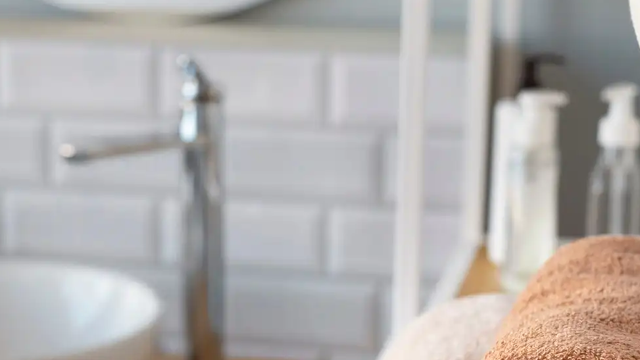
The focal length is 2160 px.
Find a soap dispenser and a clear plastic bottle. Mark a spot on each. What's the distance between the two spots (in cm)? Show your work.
Soap dispenser: pixel (504, 157), depth: about 173.7 cm
Clear plastic bottle: pixel (530, 187), depth: about 170.9 cm
Gap across the image: about 3.1 cm
Depth gap = 173.7 - 170.9 = 2.8 cm
Straight-line distance = sqrt(gap across the image^2 + depth gap^2) = sqrt(3.1^2 + 2.8^2) = 4.2 cm
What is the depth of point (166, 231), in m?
2.005
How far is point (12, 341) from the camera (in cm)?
191.2
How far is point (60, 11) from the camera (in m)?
2.047
